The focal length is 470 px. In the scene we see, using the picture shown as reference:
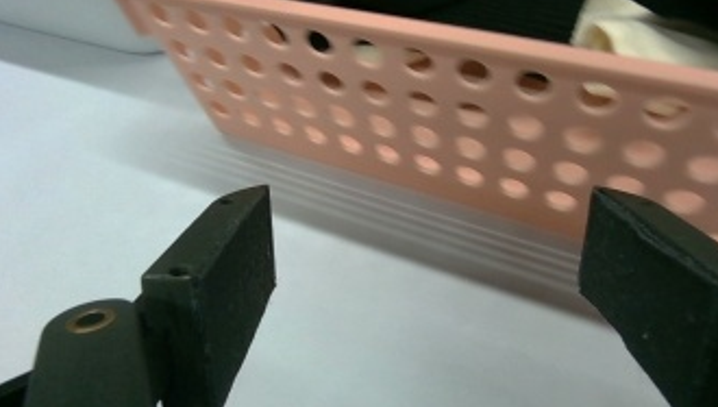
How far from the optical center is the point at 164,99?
0.23 metres

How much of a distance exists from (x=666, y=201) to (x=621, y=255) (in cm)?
5.8

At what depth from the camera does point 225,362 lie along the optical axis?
0.247 ft

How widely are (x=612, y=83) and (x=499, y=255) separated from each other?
0.08 m

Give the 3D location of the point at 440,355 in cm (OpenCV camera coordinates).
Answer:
(2.6, 4.8, 14.9)

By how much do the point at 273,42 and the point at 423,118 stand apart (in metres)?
0.05

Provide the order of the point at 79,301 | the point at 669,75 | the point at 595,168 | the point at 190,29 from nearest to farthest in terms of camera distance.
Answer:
the point at 669,75
the point at 595,168
the point at 190,29
the point at 79,301

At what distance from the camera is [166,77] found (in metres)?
0.24

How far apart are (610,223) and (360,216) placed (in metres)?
0.11

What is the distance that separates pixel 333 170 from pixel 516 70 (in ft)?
0.33

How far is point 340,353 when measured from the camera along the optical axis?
0.15 m

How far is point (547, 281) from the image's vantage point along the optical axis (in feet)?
0.51

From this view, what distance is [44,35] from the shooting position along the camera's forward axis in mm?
278

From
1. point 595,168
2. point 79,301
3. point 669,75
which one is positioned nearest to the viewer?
point 669,75

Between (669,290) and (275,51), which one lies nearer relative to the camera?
(669,290)

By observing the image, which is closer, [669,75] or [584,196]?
[669,75]

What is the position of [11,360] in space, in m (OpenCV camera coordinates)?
(-0.119, 0.054, 0.172)

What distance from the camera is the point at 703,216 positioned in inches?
4.84

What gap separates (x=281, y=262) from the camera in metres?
0.18

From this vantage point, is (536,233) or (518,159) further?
(536,233)

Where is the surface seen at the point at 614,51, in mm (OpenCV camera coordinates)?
(89, -53, 158)

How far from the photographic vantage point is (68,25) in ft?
0.83

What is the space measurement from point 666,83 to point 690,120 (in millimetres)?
13
